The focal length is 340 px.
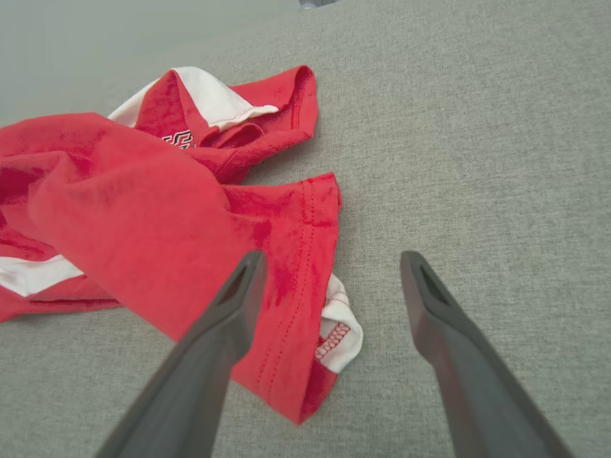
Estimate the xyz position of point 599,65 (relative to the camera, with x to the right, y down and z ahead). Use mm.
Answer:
(160, -90, 173)

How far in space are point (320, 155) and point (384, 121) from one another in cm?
4.3

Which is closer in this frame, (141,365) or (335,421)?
(335,421)

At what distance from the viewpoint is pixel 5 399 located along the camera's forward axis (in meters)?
0.206

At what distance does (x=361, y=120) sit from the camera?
8.07 inches

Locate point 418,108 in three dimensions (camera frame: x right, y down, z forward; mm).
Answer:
(66, -71, 196)

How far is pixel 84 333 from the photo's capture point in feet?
0.665

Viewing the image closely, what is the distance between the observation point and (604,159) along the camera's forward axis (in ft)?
0.484

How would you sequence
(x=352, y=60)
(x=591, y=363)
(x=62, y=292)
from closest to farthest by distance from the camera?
1. (x=591, y=363)
2. (x=62, y=292)
3. (x=352, y=60)

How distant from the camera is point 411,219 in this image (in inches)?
6.47

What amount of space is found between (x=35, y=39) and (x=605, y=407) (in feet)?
3.248

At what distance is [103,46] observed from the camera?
69.1cm

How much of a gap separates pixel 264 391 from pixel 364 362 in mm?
43

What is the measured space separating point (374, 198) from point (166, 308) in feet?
0.373

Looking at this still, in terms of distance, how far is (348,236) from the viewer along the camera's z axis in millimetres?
171

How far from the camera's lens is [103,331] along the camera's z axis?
0.650 feet

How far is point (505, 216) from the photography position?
0.151 m

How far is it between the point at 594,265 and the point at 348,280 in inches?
4.04

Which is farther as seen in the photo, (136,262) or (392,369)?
(136,262)

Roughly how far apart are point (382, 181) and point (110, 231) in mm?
140

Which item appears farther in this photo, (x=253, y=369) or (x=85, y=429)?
(x=85, y=429)

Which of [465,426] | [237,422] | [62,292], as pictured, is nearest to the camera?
[465,426]

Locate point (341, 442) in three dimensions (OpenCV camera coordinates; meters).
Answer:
(0.014, 0.087, 0.135)
